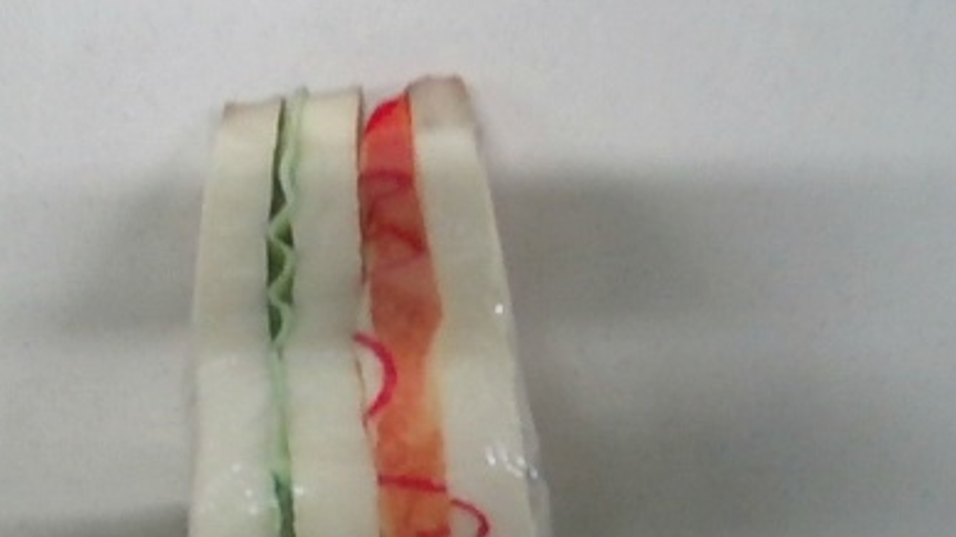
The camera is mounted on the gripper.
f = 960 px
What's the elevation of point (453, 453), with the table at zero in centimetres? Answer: ~6.5 cm
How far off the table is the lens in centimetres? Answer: ~19.3 cm
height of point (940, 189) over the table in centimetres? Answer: ~0.0 cm
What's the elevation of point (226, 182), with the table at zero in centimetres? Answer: ~2.6 cm
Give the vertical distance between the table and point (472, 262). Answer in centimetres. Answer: ~4.6 cm
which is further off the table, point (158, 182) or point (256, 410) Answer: point (256, 410)
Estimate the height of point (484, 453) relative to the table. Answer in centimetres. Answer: ~6.6 cm
